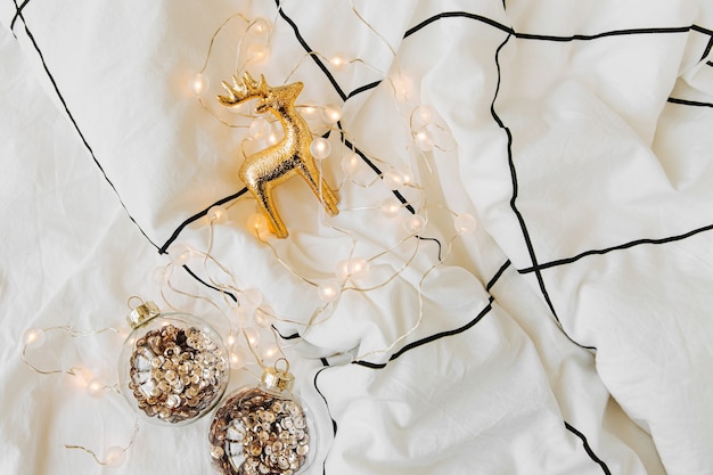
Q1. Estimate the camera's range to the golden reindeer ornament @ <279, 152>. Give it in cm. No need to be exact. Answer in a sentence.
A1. Looking through the camera, the golden reindeer ornament @ <279, 152> is about 72 cm away.

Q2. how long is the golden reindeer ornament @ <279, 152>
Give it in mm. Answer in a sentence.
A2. The physical length of the golden reindeer ornament @ <279, 152> comes to roughly 119 mm.

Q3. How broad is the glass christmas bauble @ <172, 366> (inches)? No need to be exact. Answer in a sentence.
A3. Width-wise, the glass christmas bauble @ <172, 366> comes in at 3 in.

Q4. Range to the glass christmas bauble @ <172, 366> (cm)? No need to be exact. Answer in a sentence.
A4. The glass christmas bauble @ <172, 366> sits 71 cm from the camera.

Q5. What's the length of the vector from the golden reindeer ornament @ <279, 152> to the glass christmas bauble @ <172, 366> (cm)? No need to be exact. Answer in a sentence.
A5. From the golden reindeer ornament @ <279, 152> to the glass christmas bauble @ <172, 366> it is 17 cm.

